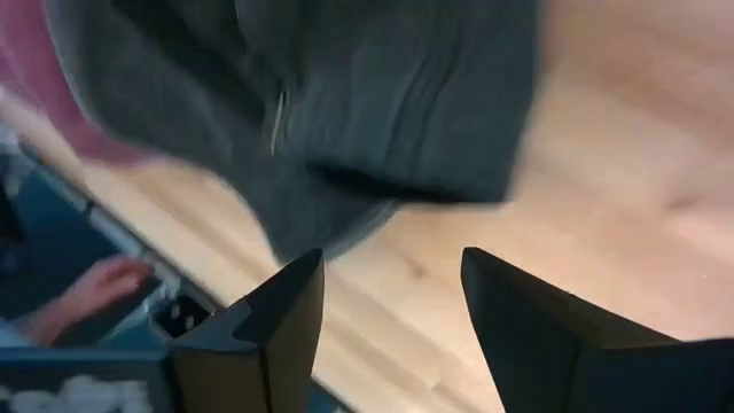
> is the camera less than 30 centimetres away from pixel (233, 40)
(yes/no)
yes
> is the camera less than 8.5 centimetres away from pixel (400, 133)
(yes/no)
no
> is the camera less than 20 centimetres away from pixel (580, 31)
(yes/no)
yes
> is the camera less than 7 centimetres away from pixel (700, 100)
(yes/no)
no
> is the camera less than 12 centimetres away from pixel (305, 132)
(yes/no)
no
> is the camera less than 50 centimetres away from pixel (204, 137)
(yes/no)
yes
> Judge whether pixel (301, 265) lies more than 5 centimetres away from the camera. (yes/no)
yes
> What's the 3D distance pixel (204, 137) to pixel (233, 40)?
~5.8 centimetres
